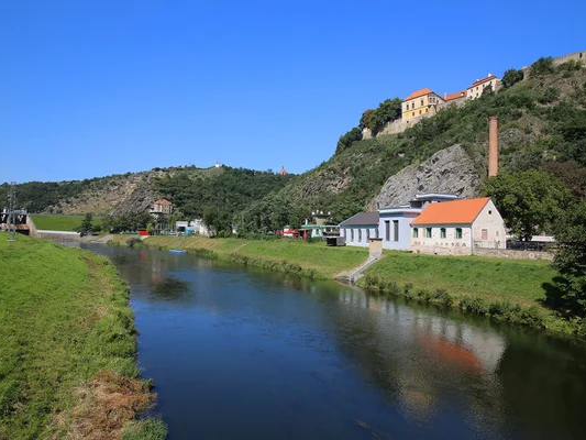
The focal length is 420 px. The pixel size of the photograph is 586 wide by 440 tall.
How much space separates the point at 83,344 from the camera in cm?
1676

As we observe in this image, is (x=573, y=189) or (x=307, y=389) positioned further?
(x=573, y=189)

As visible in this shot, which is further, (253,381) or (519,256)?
(519,256)

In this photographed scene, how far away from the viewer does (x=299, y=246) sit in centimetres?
5920

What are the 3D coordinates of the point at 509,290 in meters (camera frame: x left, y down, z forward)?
(-14.46, 4.74, 28.03)

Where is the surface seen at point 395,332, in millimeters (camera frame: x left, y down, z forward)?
(-5824, 6431, 23851)

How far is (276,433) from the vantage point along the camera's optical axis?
12.8m

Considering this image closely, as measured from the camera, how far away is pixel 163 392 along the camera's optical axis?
15.4 meters

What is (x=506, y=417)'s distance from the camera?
1405 cm

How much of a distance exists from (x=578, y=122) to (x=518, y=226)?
109ft

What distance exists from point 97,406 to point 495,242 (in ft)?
114

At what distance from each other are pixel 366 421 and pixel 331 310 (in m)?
15.9

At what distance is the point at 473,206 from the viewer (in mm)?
40148

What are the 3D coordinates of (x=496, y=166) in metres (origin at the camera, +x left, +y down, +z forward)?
(-29.42, -7.70, 60.74)

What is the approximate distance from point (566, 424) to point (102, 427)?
47.1 ft

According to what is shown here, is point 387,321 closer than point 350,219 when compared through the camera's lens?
Yes

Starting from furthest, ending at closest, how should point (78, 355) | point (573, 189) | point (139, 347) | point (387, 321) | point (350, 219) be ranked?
1. point (350, 219)
2. point (573, 189)
3. point (387, 321)
4. point (139, 347)
5. point (78, 355)

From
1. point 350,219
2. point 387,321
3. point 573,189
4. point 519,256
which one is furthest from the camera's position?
point 350,219

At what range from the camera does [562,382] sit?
56.1 feet

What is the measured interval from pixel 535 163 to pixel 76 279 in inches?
2300

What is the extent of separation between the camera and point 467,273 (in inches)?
1286

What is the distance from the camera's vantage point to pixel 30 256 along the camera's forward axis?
28425 millimetres

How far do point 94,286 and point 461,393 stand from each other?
25.0 metres
